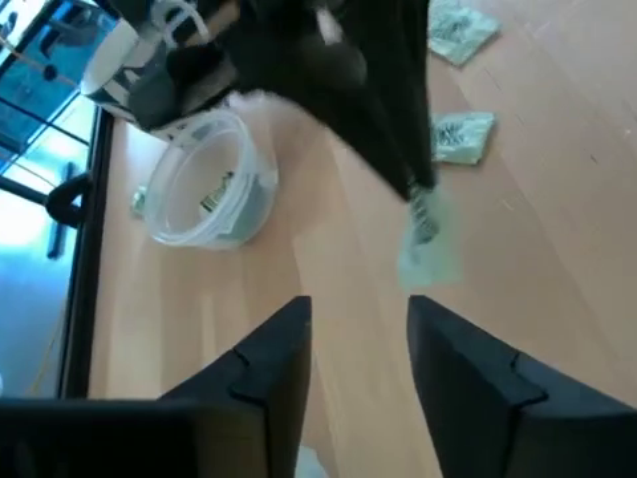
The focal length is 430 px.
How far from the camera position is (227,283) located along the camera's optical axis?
1.059 ft

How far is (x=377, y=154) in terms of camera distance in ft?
0.557

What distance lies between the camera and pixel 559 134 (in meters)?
0.223

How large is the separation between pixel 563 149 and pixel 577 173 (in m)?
0.016

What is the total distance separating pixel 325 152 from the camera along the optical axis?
1.037 ft

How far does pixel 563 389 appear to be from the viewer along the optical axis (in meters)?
0.061

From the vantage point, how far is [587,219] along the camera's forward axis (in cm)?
20.1

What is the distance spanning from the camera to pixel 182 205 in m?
0.346

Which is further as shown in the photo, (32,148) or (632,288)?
(32,148)

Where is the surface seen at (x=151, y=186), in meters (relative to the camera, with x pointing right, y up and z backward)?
(-0.132, 0.041, -0.336)

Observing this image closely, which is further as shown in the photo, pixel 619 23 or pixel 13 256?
pixel 13 256

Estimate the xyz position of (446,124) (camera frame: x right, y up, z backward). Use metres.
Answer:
(0.078, 0.070, -0.264)

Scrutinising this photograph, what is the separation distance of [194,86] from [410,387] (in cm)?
17.5

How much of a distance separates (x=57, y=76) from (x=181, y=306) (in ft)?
5.690

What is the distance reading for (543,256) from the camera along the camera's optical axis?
0.673 feet

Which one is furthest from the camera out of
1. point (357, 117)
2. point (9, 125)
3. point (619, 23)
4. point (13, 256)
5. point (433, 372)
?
point (9, 125)

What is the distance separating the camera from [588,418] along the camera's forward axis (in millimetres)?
44

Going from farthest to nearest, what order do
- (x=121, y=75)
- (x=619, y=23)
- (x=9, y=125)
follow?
1. (x=9, y=125)
2. (x=121, y=75)
3. (x=619, y=23)

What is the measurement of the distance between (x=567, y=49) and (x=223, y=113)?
219 mm

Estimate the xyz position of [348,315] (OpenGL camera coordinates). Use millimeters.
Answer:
(17, -45, -253)

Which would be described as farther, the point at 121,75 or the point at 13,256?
the point at 13,256

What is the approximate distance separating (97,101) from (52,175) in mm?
3176

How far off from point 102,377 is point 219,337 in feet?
0.471
